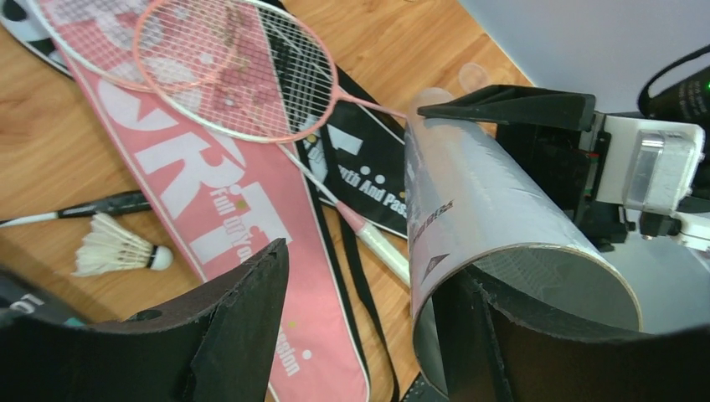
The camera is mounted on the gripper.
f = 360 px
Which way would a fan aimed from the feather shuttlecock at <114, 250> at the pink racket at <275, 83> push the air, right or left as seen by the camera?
Right

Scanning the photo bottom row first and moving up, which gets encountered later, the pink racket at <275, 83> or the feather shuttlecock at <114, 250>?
The pink racket

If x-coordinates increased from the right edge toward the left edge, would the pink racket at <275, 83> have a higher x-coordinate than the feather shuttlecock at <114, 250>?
No

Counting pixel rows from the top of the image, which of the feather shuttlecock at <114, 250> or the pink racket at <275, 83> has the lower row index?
The pink racket

